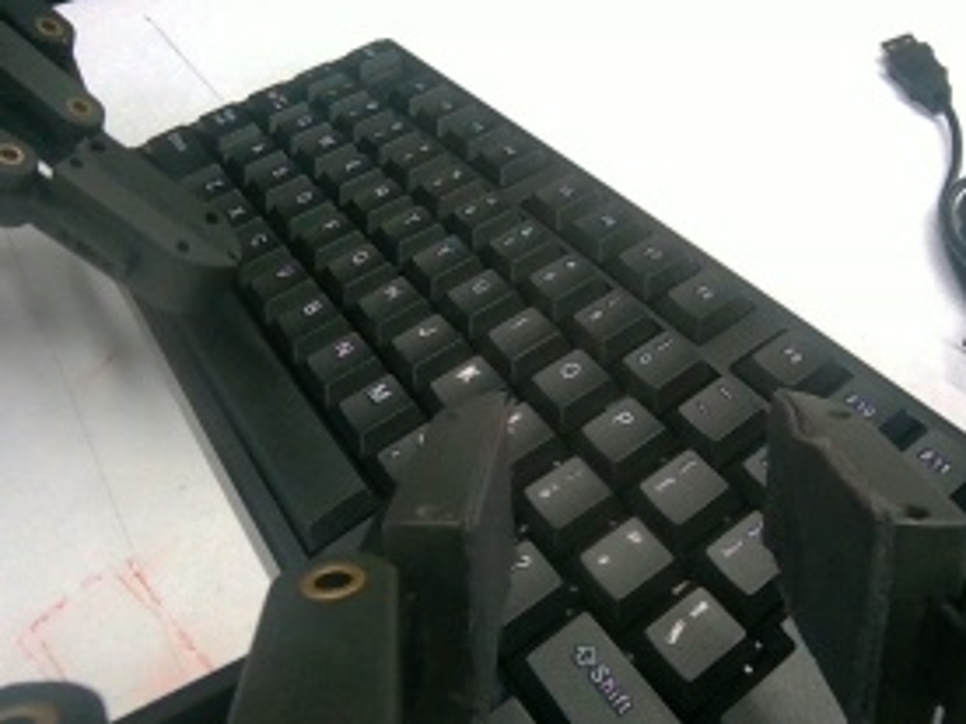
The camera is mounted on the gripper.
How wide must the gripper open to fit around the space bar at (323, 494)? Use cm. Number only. 1.6
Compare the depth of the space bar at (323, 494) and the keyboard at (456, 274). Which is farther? keyboard
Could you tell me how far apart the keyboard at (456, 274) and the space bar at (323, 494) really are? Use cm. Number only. 7.1
